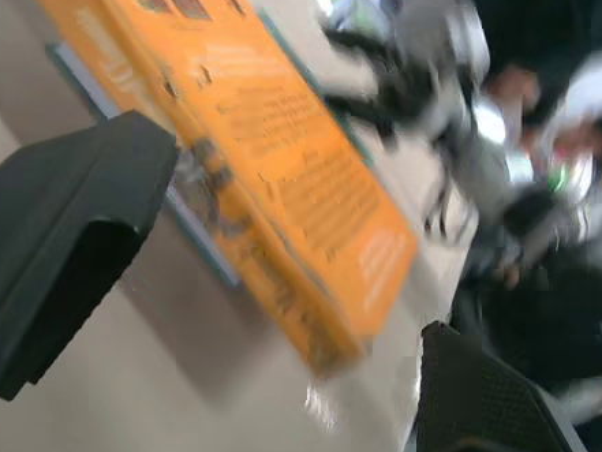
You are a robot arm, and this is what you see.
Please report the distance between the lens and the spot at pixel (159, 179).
7.6 cm

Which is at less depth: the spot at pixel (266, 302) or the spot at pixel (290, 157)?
The spot at pixel (266, 302)

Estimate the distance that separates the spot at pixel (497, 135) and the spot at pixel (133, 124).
47.6 cm

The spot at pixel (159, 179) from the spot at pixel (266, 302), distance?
16.3 cm

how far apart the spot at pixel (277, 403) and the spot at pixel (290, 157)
12.9 cm

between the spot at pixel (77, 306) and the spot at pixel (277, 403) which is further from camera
The spot at pixel (277, 403)

